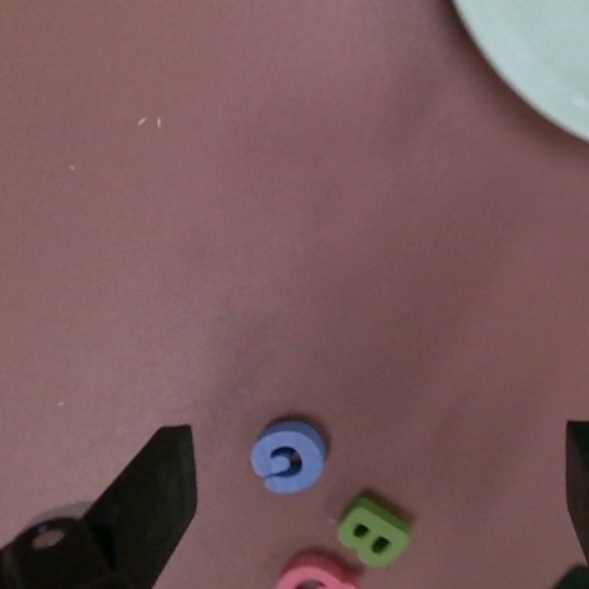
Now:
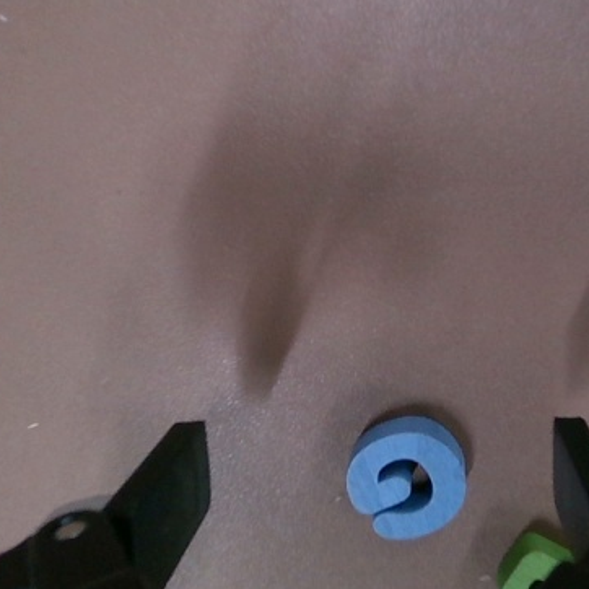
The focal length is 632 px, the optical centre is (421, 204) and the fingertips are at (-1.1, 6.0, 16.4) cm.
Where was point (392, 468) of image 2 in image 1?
[279, 451]
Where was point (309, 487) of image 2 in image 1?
[229, 456]
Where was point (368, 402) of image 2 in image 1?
[270, 410]
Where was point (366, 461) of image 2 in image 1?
[264, 445]
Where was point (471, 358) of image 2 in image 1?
[334, 390]
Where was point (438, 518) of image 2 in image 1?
[304, 482]
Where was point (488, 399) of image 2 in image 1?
[345, 414]
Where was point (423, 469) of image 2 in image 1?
[298, 453]
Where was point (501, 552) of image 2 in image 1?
[342, 506]
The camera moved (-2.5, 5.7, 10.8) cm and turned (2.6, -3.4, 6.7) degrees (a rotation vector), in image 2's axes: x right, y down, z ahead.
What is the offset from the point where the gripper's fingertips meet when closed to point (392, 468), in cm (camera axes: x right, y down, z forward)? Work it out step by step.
In image 1: (279, 451)
Lens distortion: small
With the camera's turn undone = (279, 451) rotated by (-2.6, 3.4, -6.7) degrees = (347, 495)
Disparity in x = 347 - 392 = -45 px
Pixels from centre = 347 - 421 = -74 px
Depth = (focal length * move right - pixels from centre * move ahead) / disparity = (632 * (-2.5) - (-74) * 10.8) / (-45) = (-1580 - (-799.2)) / (-45) = -780.8 / (-45) = 17.4 cm
Right of the camera = (x - centre x) * depth / focal length = (392 - 421) * 17.4 / 632 = -0.8 cm
Down from the camera = (y - centre y) * depth / focal length = (468 - 204) * 17.4 / 632 = 7.3 cm
From the fingertips = (right, down, depth) - fingertips = (-0.8, 7.3, 17.4) - (-1.1, 6.0, 16.4) = (0.3, 1.3, 1.0) cm
Would the fingertips close on that exact spot? maybe
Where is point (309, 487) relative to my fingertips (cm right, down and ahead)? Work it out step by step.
In image 1: (229, 456)
Lens distortion: small, but the point shifts too little to triangulate reliably
Depth by eye: about 17.5 cm
Right of the camera = (x - centre x) * depth / focal length = (309 - 421) * 17.5 / 632 = -3.1 cm
Down from the camera = (y - centre y) * depth / focal length = (487 - 204) * 17.5 / 632 = 7.8 cm
From the fingertips = (right, down, depth) - fingertips = (-3.1, 7.8, 17.5) - (-1.1, 6.0, 16.4) = (-2.0, 1.8, 1.1) cm
Would the fingertips close on that exact spot? no
